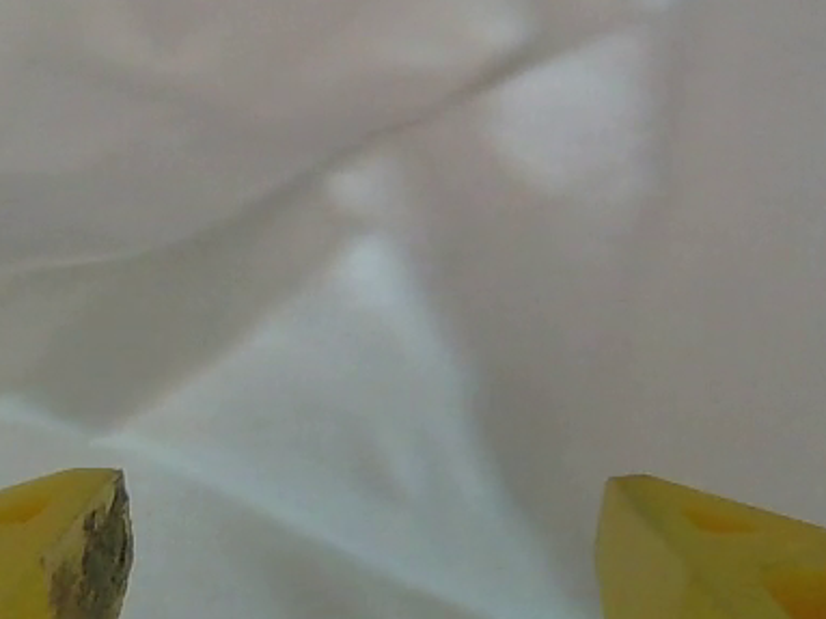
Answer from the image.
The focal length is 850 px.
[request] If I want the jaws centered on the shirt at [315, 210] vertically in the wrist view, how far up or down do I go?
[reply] Around 0.005 metres up, I think.
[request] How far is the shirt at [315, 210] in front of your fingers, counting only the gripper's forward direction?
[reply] Around 0.064 metres to go.
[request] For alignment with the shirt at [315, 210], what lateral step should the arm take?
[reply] 0.009 metres to the left to line up with the shirt at [315, 210].
